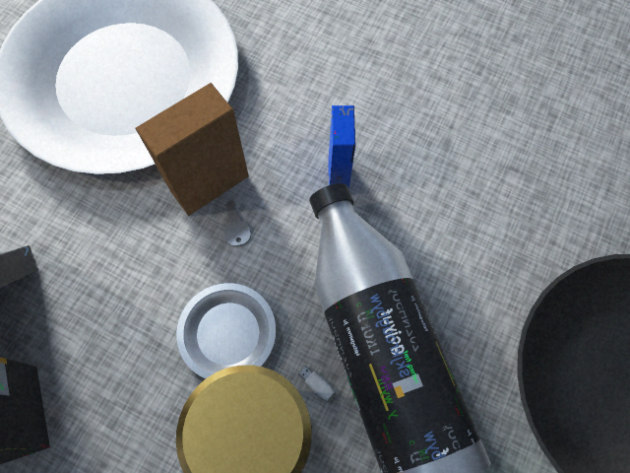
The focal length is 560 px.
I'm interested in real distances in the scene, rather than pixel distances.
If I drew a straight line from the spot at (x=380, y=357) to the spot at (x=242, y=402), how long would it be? 4.0 inches
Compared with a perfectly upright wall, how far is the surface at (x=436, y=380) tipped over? 63°
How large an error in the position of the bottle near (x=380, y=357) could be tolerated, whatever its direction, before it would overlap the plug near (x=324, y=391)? 0.7 inches
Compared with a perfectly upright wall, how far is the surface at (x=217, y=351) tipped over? 90°
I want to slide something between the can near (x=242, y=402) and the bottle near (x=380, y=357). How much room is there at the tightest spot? 1.3 inches
